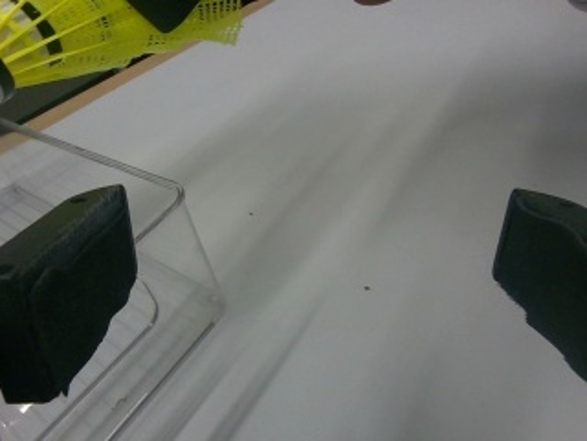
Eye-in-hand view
What's the depth of the shuttlecock at (x=35, y=46) in this frame in m?
Answer: Approximately 0.145 metres.
